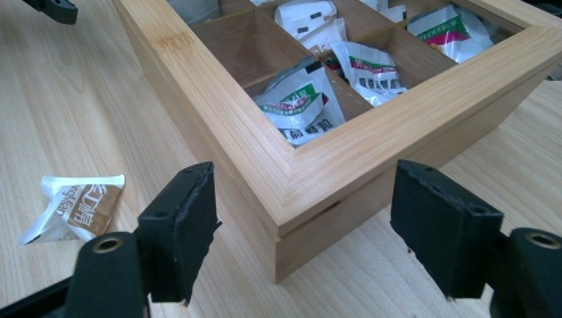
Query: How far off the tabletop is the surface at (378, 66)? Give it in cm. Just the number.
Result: 6.0
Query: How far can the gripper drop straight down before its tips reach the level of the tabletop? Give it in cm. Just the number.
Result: 8.7
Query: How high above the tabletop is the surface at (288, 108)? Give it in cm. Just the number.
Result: 6.6
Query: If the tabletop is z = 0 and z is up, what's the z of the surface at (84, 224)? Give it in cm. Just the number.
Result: 2.1
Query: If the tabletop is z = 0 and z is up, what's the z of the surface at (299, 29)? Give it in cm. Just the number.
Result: 6.4
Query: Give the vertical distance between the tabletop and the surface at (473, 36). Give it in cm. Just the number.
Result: 6.4
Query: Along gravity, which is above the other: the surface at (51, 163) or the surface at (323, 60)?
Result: surface at (323, 60)
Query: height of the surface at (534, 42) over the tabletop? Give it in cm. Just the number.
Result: 8.7
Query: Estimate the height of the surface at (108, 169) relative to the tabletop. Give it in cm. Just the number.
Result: 0.0
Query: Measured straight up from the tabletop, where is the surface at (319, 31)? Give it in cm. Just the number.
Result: 6.2
